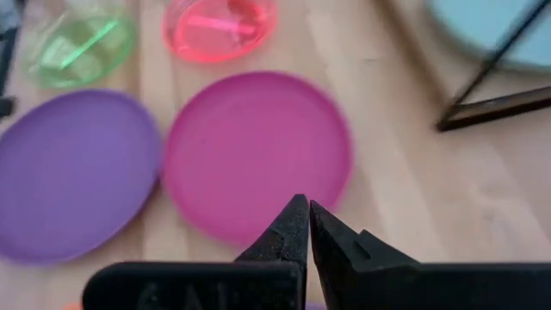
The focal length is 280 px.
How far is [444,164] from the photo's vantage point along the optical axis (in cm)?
28.8

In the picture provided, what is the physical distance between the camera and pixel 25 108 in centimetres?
34.7

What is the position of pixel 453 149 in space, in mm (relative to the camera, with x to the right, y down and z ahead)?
(189, -8, 294)

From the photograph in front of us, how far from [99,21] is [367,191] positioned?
440mm

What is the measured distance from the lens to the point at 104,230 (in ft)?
0.87

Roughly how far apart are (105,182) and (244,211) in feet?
0.51

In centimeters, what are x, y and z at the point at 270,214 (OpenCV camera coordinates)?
(-0.5, 5.6, 26.8)

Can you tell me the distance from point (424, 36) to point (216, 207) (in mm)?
289

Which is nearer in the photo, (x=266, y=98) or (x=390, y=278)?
(x=390, y=278)

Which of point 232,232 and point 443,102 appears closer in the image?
point 232,232

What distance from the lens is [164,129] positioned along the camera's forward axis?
1.059 ft

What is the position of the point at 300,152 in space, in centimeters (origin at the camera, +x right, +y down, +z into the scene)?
(2.6, -0.4, 29.5)

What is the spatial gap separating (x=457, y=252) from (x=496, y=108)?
155mm

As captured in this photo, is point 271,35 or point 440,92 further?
point 271,35

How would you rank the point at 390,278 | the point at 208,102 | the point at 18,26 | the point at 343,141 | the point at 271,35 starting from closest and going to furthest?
1. the point at 390,278
2. the point at 343,141
3. the point at 208,102
4. the point at 271,35
5. the point at 18,26

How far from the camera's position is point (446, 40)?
11.63 inches

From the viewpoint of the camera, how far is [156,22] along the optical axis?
399 mm

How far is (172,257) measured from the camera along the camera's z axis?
0.26 m

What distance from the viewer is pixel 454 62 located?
0.931ft

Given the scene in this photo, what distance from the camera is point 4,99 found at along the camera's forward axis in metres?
0.35

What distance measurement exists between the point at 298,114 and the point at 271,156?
5.8cm

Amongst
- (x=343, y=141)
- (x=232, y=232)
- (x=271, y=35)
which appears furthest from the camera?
(x=271, y=35)

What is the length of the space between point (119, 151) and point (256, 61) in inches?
7.74
